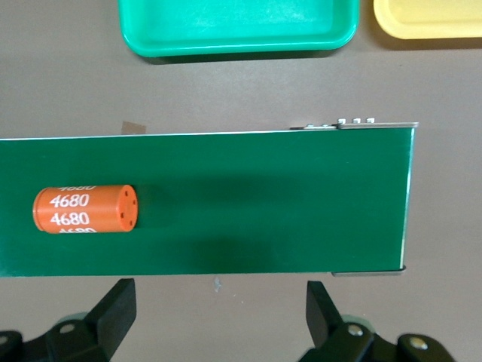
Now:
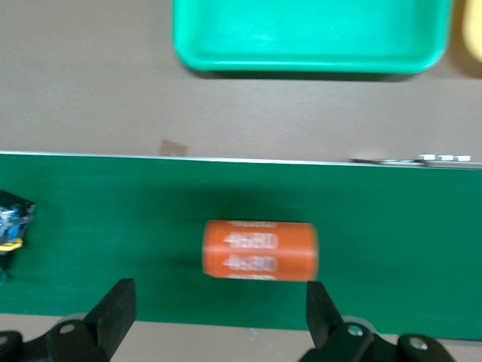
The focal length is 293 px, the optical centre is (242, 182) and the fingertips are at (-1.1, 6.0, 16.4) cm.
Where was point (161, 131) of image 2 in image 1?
[121, 114]
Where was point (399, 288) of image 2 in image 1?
[328, 234]
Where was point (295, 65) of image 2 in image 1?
[230, 47]
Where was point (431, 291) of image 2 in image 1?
[353, 234]
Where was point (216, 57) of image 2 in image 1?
[162, 44]
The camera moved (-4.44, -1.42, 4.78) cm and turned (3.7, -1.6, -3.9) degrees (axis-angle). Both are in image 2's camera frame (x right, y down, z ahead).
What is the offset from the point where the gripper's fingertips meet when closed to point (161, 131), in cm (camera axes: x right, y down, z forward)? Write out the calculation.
In image 1: (121, 114)
Lens distortion: small
Corrected for the turn = (121, 114) rotated by (-3.7, 1.6, 3.9) degrees = (136, 127)
Shift in x = 136 - 161 = -25 px
Pixels from centre = 136 - 242 = -106 px
Depth = (focal length * move right - pixels from centre * move ahead) / shift = (293 * (-4.44) - (-106) * 4.78) / (-25) = (-1300.92 - (-506.68)) / (-25) = -794.24 / (-25) = 31.8 cm
Right of the camera = (x - centre x) * depth / focal length = (161 - 242) * 31.8 / 293 = -8.8 cm
Down from the camera = (y - centre y) * depth / focal length = (131 - 182) * 31.8 / 293 = -5.5 cm
From the fingertips = (right, down, depth) - fingertips = (-8.8, -5.5, 31.8) - (-1.1, 6.0, 16.4) = (-7.7, -11.5, 15.4) cm
Between the fingers? no
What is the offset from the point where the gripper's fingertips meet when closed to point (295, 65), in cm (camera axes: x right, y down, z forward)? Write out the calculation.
In image 1: (230, 47)
Lens distortion: small
Corrected for the turn = (230, 47) rotated by (-3.7, 1.6, 3.9) degrees = (247, 69)
Shift in x = 247 - 295 = -48 px
Pixels from centre = 247 - 242 = 5 px
Depth = (focal length * move right - pixels from centre * move ahead) / shift = (293 * (-4.44) - 5 * 4.78) / (-48) = (-1300.92 - 23.9) / (-48) = -1324.82 / (-48) = 27.6 cm
Right of the camera = (x - centre x) * depth / focal length = (295 - 242) * 27.6 / 293 = 5.0 cm
Down from the camera = (y - centre y) * depth / focal length = (65 - 182) * 27.6 / 293 = -11.0 cm
From the fingertips = (right, down, depth) - fingertips = (5.0, -11.0, 27.6) - (-1.1, 6.0, 16.4) = (6.1, -17.0, 11.2) cm
Between the fingers? no
